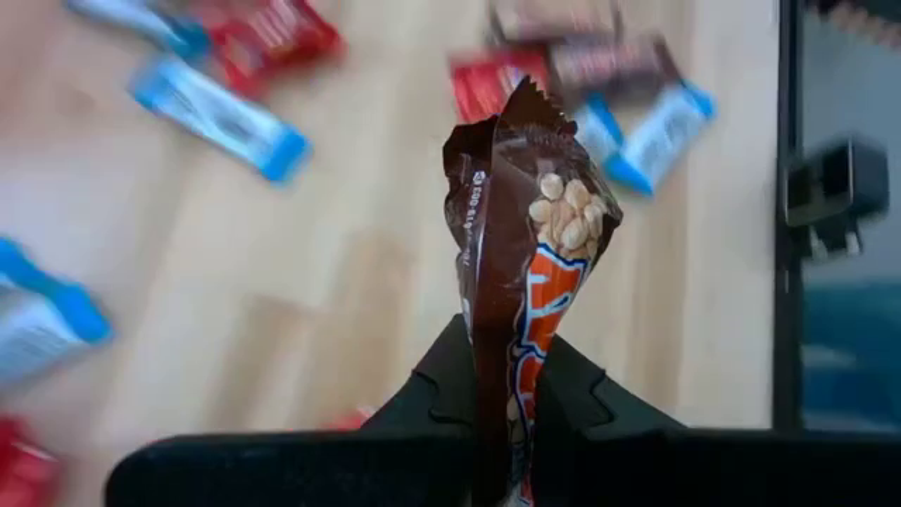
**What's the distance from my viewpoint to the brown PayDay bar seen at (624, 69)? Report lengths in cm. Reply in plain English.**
The distance from the camera to the brown PayDay bar seen at (624, 69) is 29.7 cm.

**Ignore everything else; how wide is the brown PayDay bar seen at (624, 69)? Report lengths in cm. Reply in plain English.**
The width across the brown PayDay bar seen at (624, 69) works out to 3.5 cm.

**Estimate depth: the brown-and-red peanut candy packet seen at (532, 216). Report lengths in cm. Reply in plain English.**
The brown-and-red peanut candy packet seen at (532, 216) has a depth from the camera of 7.5 cm.

